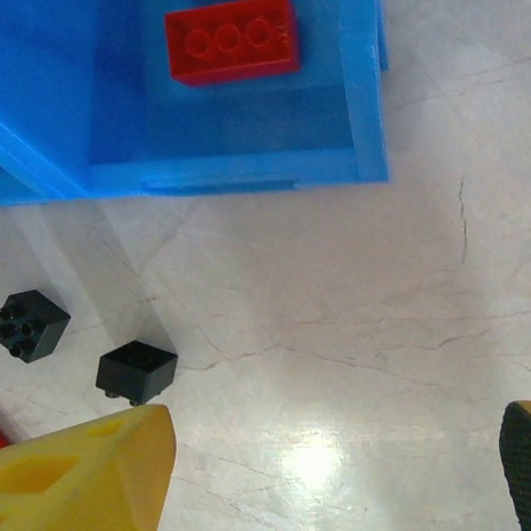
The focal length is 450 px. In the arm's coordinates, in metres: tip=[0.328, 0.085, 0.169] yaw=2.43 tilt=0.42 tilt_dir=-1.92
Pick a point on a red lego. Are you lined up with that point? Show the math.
Red lego: at (238, 40)
Going straight down, the gripper lands at: (381, 302)
Error right in the image ≈ -0.067 m
Error up in the image ≈ 0.134 m
Image right, in the arm's axes = (cos(yaw), sin(yaw)) = (cos(2.43), sin(2.43)) = (-0.757, 0.653)
Image up, in the arm's axes = (-sin(yaw), cos(yaw)) = (-0.653, -0.757)
Move = error right * image right + error up * image up = -0.067 * (-0.757, 0.653) + 0.134 * (-0.653, -0.757) = (-0.037, -0.145) m
Target = tip + move = (0.328, 0.085) + (-0.037, -0.145) = (0.291, -0.060) m
Distance to move = sqrt((-0.037)^2 + (-0.145)^2) = 0.150 m
Lined up (within 0.02 m)? 0.150 >= 0.02, so no
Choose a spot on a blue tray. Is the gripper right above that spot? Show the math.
Blue tray: at (81, 115)
Going straight down, the gripper lands at: (381, 302)
Error right in the image ≈ -0.133 m
Error up in the image ≈ 0.094 m
Image right, in the arm's axes = (cos(yaw), sin(yaw)) = (cos(2.43), sin(2.43)) = (-0.757, 0.653)
Image up, in the arm's axes = (-sin(yaw), cos(yaw)) = (-0.653, -0.757)
Move = error right * image right + error up * image up = -0.133 * (-0.757, 0.653) + 0.094 * (-0.653, -0.757) = (0.039, -0.158) m
Target = tip + move = (0.328, 0.085) + (0.039, -0.158) = (0.367, -0.073) m
Distance to move = sqrt(0.039^2 + (-0.158)^2) = 0.163 m
Lined up (within 0.02 m)? 0.163 >= 0.02, so no
